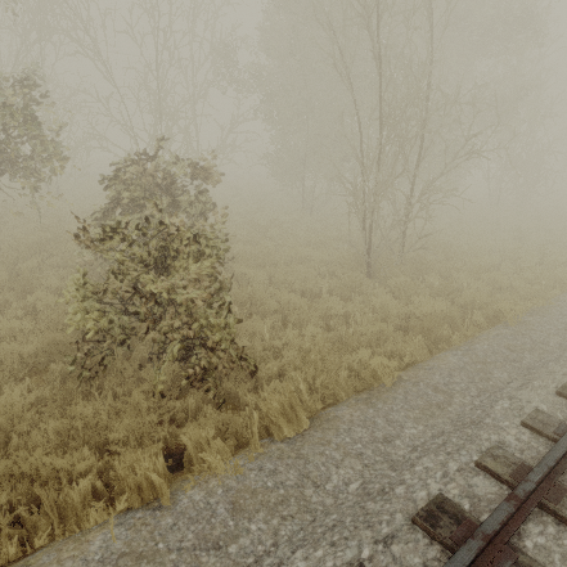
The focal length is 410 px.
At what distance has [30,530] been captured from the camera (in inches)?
151

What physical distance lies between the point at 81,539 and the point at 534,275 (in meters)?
11.0

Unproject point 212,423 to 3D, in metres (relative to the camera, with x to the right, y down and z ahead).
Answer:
(-0.81, 1.61, 4.92)

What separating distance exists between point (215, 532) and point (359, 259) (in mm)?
8701

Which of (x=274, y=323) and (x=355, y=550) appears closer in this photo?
(x=355, y=550)

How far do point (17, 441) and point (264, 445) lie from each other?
2580mm

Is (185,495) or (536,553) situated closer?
(536,553)

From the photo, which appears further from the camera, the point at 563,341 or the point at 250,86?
the point at 250,86

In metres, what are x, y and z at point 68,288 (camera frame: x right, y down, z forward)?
(-2.75, 0.05, 5.37)

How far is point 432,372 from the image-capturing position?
19.2ft

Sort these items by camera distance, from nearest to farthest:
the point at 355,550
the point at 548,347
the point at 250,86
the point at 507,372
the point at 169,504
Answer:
the point at 355,550
the point at 169,504
the point at 507,372
the point at 548,347
the point at 250,86

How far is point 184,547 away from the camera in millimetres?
3259

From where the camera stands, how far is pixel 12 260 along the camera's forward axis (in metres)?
10.4

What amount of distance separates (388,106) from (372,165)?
1.54 m

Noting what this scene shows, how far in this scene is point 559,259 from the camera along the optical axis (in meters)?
12.2

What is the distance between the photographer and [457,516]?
3341mm

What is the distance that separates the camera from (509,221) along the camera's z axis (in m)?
19.4

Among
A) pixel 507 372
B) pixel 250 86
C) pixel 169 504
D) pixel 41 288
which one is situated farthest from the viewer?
pixel 250 86

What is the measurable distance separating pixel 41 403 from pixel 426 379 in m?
5.18

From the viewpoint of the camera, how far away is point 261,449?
4.33 metres

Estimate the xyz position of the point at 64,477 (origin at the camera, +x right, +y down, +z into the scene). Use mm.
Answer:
(-2088, 1842, 4129)

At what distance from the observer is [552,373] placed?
5.61 m
